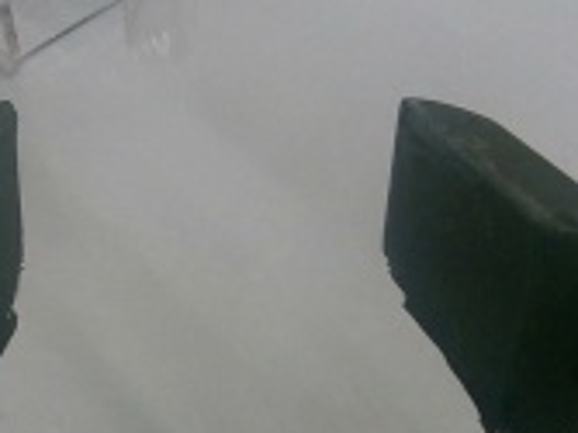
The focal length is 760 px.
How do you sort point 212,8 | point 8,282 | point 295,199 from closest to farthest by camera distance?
1. point 8,282
2. point 295,199
3. point 212,8

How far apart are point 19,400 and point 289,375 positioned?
0.213 feet

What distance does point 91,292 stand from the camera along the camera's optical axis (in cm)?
19.3

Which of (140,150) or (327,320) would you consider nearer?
(327,320)

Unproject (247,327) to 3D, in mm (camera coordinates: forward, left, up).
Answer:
(193, 11, -28)

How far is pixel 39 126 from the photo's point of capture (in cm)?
22.4

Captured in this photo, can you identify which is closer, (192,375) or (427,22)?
(192,375)

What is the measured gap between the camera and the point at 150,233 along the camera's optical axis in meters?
0.206

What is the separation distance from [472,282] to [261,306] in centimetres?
11.0

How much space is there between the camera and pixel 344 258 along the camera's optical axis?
21.0cm

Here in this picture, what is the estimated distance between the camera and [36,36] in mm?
242

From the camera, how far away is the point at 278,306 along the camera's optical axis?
198mm

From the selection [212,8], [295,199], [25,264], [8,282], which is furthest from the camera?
[212,8]

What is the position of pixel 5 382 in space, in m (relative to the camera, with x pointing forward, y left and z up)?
(0.176, 0.068, -0.041)

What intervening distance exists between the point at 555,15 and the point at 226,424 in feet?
0.625

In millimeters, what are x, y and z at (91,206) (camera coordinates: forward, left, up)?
(209, 56, 3)

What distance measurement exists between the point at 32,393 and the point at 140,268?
0.043 meters

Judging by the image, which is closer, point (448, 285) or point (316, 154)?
point (448, 285)

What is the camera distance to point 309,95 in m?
0.245

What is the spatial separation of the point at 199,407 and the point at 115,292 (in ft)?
0.122

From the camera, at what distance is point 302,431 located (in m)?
0.180

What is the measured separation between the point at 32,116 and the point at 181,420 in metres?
0.108

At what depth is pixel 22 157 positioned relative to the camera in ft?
0.712
